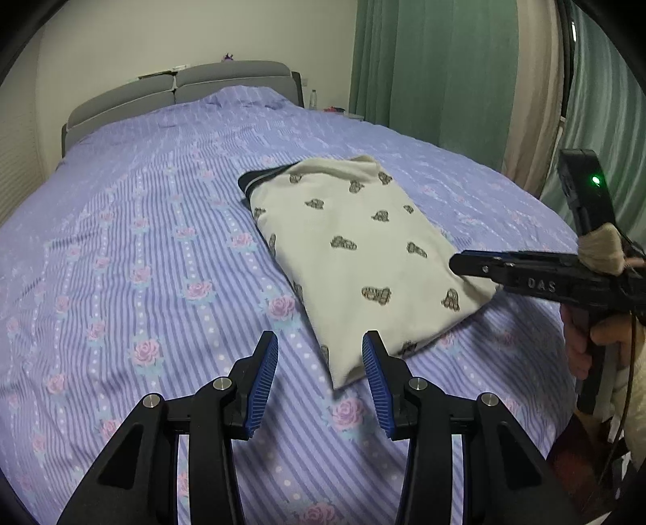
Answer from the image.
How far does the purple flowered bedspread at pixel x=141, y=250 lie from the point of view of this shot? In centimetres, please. Approx. 20.1 cm.
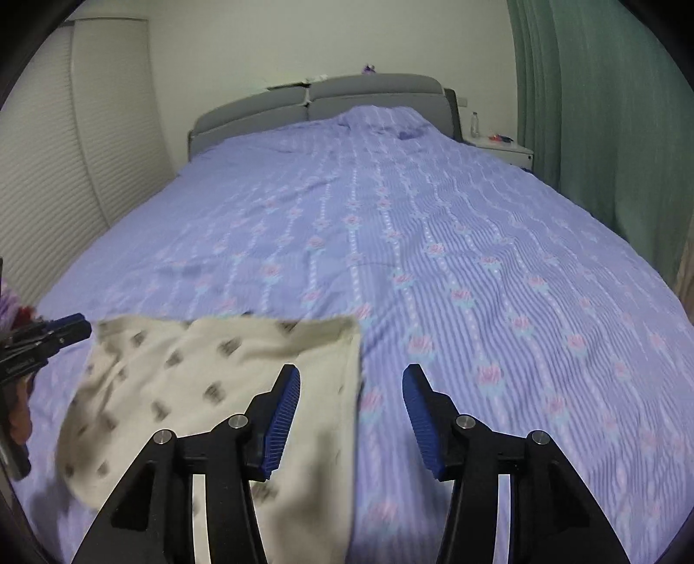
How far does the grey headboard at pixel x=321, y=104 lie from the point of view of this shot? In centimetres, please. Approx. 133.9 cm.
